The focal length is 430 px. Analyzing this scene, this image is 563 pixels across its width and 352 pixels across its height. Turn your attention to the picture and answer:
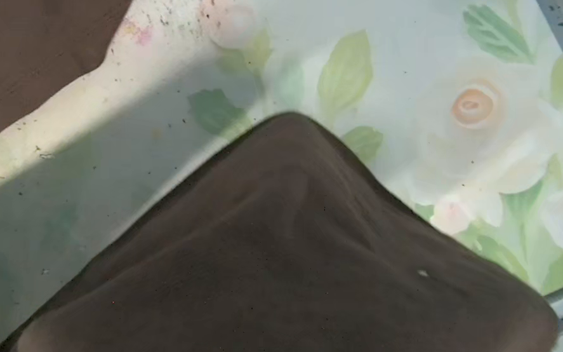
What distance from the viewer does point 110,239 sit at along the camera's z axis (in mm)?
284

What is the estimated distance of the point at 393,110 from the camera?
11.73 inches

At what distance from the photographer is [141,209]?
0.934 ft

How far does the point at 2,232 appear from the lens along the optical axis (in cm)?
27.7

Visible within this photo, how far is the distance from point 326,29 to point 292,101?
48 mm

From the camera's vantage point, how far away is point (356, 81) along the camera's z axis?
0.969 feet

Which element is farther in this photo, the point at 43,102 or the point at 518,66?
the point at 518,66

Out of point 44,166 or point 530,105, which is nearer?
point 44,166

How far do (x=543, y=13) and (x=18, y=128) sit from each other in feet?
1.16

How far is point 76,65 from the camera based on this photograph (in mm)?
276

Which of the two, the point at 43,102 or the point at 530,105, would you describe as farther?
the point at 530,105

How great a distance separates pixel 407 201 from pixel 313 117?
0.08 m

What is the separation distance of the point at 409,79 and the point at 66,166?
235 millimetres

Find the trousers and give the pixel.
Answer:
[255,300]

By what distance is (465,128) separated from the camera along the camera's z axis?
11.92 inches

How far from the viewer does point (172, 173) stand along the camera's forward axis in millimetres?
286

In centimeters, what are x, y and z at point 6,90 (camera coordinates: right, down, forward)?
(-19.7, -5.7, 27.2)

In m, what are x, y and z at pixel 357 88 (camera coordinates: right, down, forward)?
(0.045, -0.053, 0.296)
